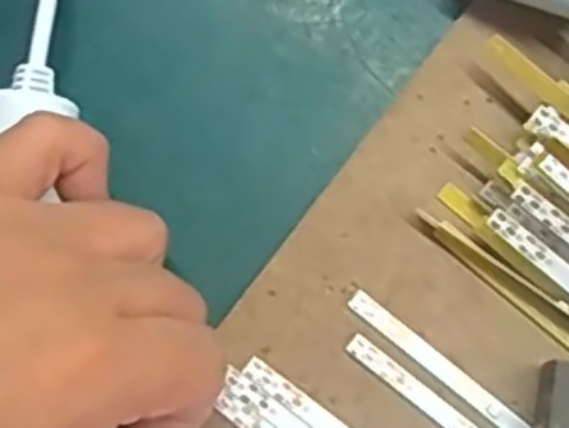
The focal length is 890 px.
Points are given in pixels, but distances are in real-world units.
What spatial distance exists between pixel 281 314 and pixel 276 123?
0.198ft

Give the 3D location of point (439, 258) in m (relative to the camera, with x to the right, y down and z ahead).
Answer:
(0.047, 0.014, 0.272)

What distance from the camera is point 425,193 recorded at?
27.6 centimetres

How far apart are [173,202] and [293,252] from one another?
39 millimetres

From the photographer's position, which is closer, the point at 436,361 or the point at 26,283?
the point at 26,283

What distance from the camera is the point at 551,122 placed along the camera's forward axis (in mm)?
255

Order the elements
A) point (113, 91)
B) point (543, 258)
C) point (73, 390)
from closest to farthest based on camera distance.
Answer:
point (73, 390) < point (543, 258) < point (113, 91)

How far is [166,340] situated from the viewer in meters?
0.231

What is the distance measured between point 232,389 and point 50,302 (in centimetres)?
6.9

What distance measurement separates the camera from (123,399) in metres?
0.218

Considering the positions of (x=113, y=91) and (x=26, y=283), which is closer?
(x=26, y=283)

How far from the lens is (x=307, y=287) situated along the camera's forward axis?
0.272 meters

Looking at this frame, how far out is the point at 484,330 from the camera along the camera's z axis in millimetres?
267

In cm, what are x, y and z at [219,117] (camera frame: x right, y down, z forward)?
(-2.0, -3.1, 28.6)

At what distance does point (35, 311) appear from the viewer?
21.5 centimetres

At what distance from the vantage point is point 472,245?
10.64 inches

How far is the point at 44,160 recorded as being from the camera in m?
0.250

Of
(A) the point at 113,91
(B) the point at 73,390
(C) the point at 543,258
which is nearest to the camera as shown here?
(B) the point at 73,390

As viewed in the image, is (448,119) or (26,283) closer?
(26,283)

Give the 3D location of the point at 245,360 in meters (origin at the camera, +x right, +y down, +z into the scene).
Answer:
(-0.011, 0.042, 0.267)

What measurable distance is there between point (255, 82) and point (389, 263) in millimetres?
73

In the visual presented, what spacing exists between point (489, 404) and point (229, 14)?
14.8cm

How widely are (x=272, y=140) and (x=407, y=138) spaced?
4.3 cm
